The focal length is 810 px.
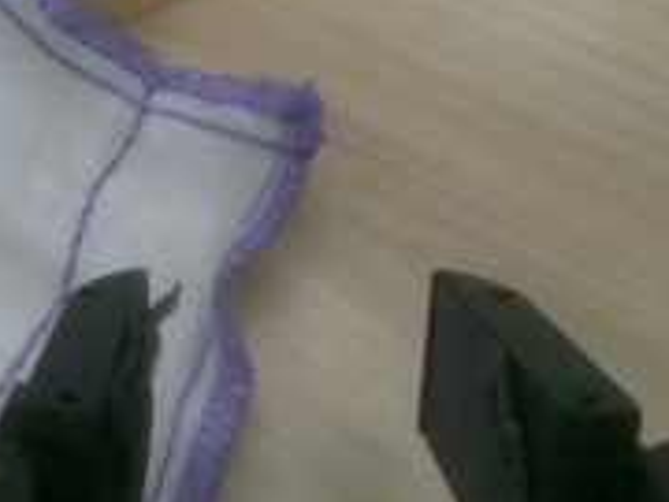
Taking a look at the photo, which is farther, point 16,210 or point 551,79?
point 551,79

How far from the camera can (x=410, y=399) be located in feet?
0.465

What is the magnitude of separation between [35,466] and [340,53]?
12.5 cm

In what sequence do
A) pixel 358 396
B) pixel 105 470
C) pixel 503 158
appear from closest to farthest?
1. pixel 105 470
2. pixel 358 396
3. pixel 503 158

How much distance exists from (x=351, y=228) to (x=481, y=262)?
0.025 meters

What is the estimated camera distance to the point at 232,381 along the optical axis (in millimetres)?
139

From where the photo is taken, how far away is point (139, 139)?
0.525 ft

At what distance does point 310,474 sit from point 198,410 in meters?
0.022

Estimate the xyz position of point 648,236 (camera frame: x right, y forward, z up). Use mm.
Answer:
(57, 161, 3)

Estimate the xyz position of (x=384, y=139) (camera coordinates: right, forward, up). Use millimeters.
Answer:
(9, 165, 22)

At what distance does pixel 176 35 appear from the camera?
172 mm

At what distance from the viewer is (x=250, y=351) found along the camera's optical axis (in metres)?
0.143

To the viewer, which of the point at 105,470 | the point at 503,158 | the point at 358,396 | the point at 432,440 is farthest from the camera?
the point at 503,158

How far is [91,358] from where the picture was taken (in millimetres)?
76

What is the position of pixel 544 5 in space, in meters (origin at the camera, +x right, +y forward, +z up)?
(0.044, 0.183, 0.052)

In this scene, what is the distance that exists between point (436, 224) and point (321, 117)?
32mm

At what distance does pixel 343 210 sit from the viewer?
0.516 ft

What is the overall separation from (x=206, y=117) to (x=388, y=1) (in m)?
0.049

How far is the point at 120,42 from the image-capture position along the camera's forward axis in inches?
6.48

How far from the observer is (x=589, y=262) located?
15.7 cm

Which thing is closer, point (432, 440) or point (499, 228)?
point (432, 440)

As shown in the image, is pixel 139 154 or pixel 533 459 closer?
pixel 533 459

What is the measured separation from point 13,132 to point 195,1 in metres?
0.049
